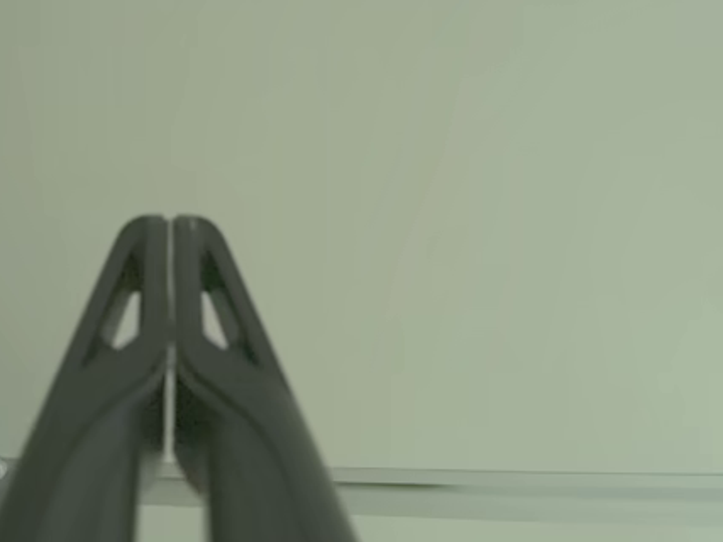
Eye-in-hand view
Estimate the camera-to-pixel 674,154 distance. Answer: 665 mm.
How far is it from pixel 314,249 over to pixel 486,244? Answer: 138 mm.
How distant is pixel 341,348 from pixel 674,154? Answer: 310 mm.
